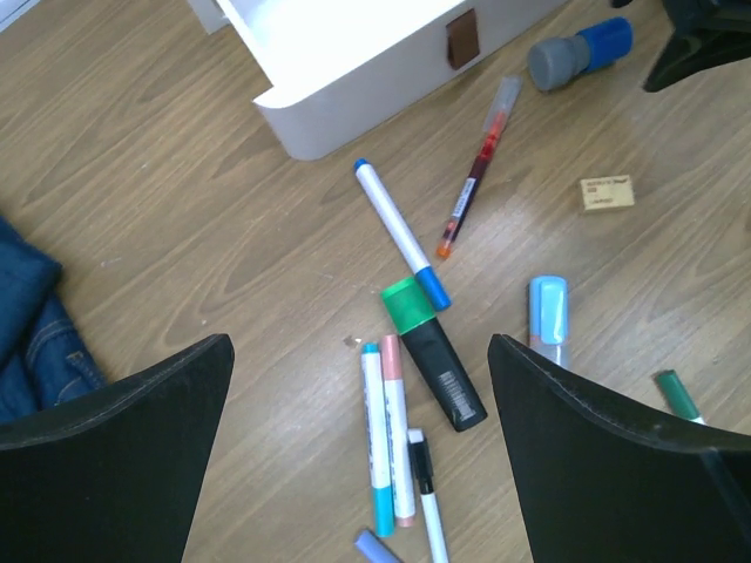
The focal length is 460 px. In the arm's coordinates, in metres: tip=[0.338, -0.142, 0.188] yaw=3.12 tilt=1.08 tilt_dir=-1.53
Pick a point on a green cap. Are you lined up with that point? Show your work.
Green cap: pixel (407, 305)
Spot straight below the gripper: (394, 363)
Offset right in the image ≈ 0.009 m
Offset up in the image ≈ 0.038 m
Image right, in the arm's axes = (cos(yaw), sin(yaw)) = (cos(3.12), sin(3.12)) = (-1.000, 0.022)
Image up, in the arm's axes = (-sin(yaw), cos(yaw)) = (-0.022, -1.000)
Move = offset right × image right + offset up × image up = 0.009 × (-1.000, 0.022) + 0.038 × (-0.022, -1.000) = (-0.010, -0.038) m
Target = tip + move = (0.338, -0.142) + (-0.010, -0.038) = (0.328, -0.180) m
Distance to move = √((-0.010)² + (-0.038)²) = 0.039 m
Lined up (within 0.02 m)? 0.039 ≥ 0.02, so no
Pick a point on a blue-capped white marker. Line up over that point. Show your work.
Blue-capped white marker: pixel (548, 290)
Spot straight below the gripper: (394, 363)
Offset right in the image ≈ 0.101 m
Offset up in the image ≈ 0.046 m
Image right, in the arm's axes = (cos(yaw), sin(yaw)) = (cos(3.12), sin(3.12)) = (-1.000, 0.022)
Image up, in the arm's axes = (-sin(yaw), cos(yaw)) = (-0.022, -1.000)
Move = offset right × image right + offset up × image up = 0.101 × (-1.000, 0.022) + 0.046 × (-0.022, -1.000) = (-0.102, -0.044) m
Target = tip + move = (0.338, -0.142) + (-0.102, -0.044) = (0.236, -0.186) m
Distance to move = √((-0.102)² + (-0.044)²) = 0.111 m
Lined up before the move (within 0.02 m)? 0.111 ≥ 0.02, so no
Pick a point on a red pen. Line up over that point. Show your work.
Red pen: pixel (499, 114)
Spot straight below the gripper: (394, 363)
Offset right in the image ≈ 0.077 m
Offset up in the image ≈ 0.176 m
Image right, in the arm's axes = (cos(yaw), sin(yaw)) = (cos(3.12), sin(3.12)) = (-1.000, 0.022)
Image up, in the arm's axes = (-sin(yaw), cos(yaw)) = (-0.022, -1.000)
Move = offset right × image right + offset up × image up = 0.077 × (-1.000, 0.022) + 0.176 × (-0.022, -1.000) = (-0.081, -0.174) m
Target = tip + move = (0.338, -0.142) + (-0.081, -0.174) = (0.257, -0.316) m
Distance to move = √((-0.081)² + (-0.174)²) = 0.192 m
Lined up before the move (within 0.02 m)? 0.192 ≥ 0.02, so no
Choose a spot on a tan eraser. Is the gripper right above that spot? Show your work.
Tan eraser: pixel (611, 192)
Spot straight below the gripper: (394, 363)
Offset right in the image ≈ 0.148 m
Offset up in the image ≈ 0.112 m
Image right, in the arm's axes = (cos(yaw), sin(yaw)) = (cos(3.12), sin(3.12)) = (-1.000, 0.022)
Image up, in the arm's axes = (-sin(yaw), cos(yaw)) = (-0.022, -1.000)
Move = offset right × image right + offset up × image up = 0.148 × (-1.000, 0.022) + 0.112 × (-0.022, -1.000) = (-0.150, -0.109) m
Target = tip + move = (0.338, -0.142) + (-0.150, -0.109) = (0.188, -0.251) m
Distance to move = √((-0.150)² + (-0.109)²) = 0.185 m
Lined up (within 0.02 m)? 0.185 ≥ 0.02, so no
